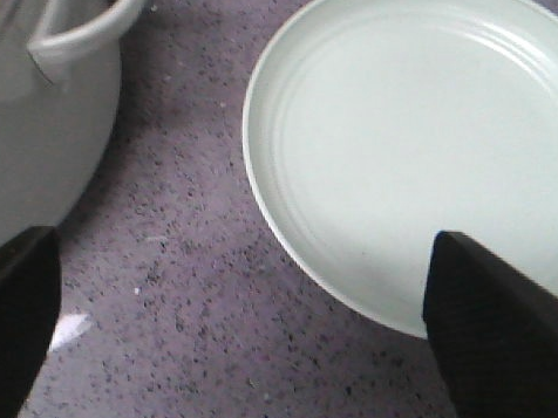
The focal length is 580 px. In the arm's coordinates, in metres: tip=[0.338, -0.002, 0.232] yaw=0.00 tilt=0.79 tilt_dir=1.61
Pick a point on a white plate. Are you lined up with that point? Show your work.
White plate: at (420, 104)
Where the gripper would land if it went straight down: (255, 341)
Error right in the image ~ 0.089 m
Error up in the image ~ 0.124 m
Image right, in the arm's axes = (cos(yaw), sin(yaw)) = (cos(0.00), sin(0.00)) = (1.000, 0.000)
Image up, in the arm's axes = (-sin(yaw), cos(yaw)) = (0.000, 1.000)
Move = error right * image right + error up * image up = 0.089 * (1.000, 0.000) + 0.124 * (0.000, 1.000) = (0.089, 0.124) m
Target = tip + move = (0.338, -0.002) + (0.089, 0.124) = (0.427, 0.122) m
Length of the move = sqrt(0.089**2 + 0.124**2) = 0.153 m
Lined up (within 0.02 m)? 0.153 >= 0.02, so no
